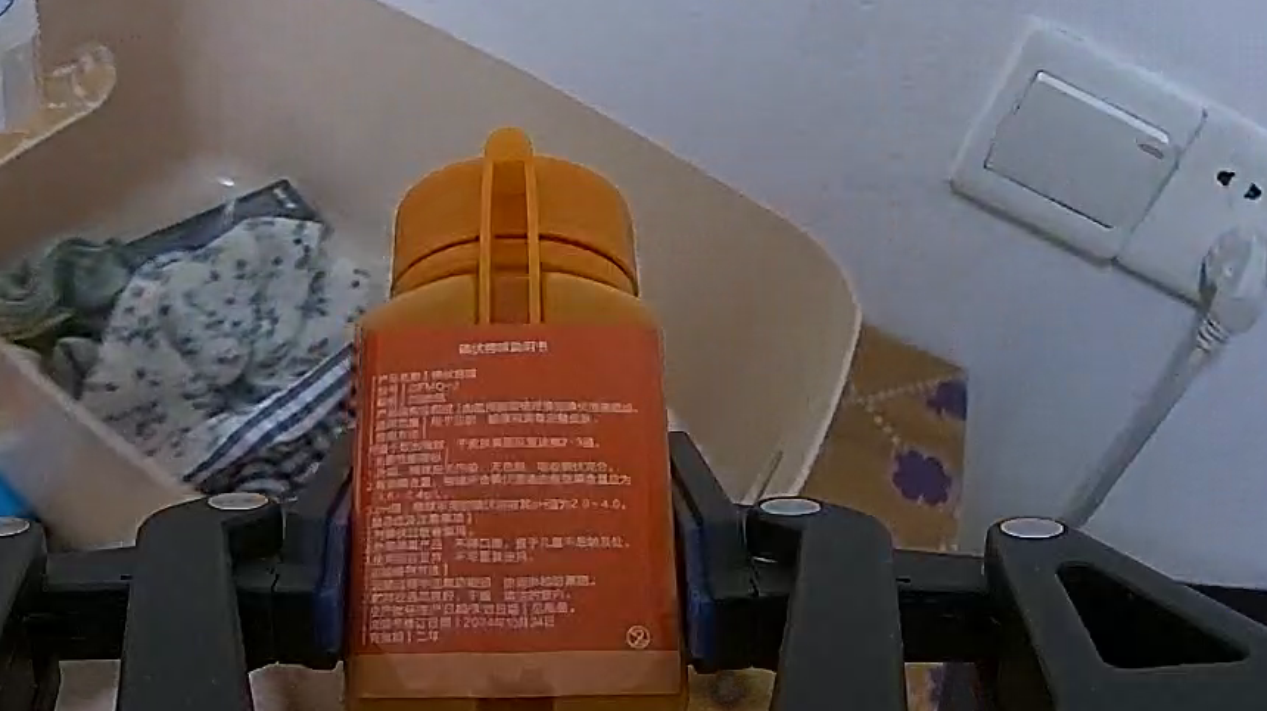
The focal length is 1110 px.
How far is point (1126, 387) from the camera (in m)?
0.481
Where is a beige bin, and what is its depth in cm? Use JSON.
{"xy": [249, 66], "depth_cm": 44.8}
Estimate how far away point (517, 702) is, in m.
0.094
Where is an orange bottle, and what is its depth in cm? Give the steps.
Pixel: (511, 464)
Edges: (357, 446), (666, 446)
Span in the image = 666 - 357 = 309 px
Real span ≈ 3.1 cm
Depth = focal length × real span / span in the image = 1110 × 3.1 / 309 = 11.1 cm
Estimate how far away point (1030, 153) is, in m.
0.431
